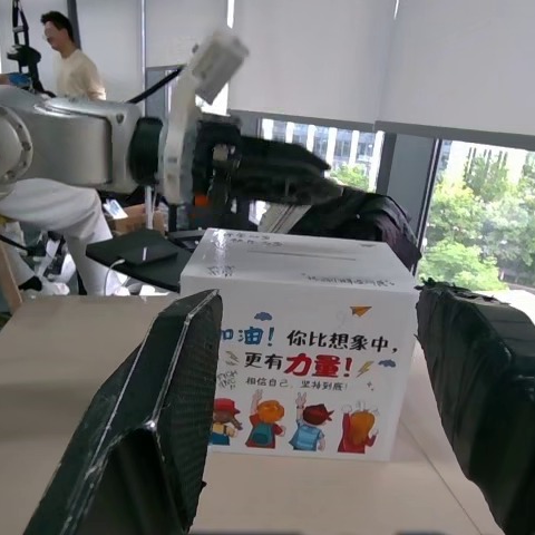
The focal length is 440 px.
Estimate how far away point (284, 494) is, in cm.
30.7
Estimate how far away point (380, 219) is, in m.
0.837
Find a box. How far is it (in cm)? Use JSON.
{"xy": [318, 342], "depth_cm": 30.4}
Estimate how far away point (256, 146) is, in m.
0.317
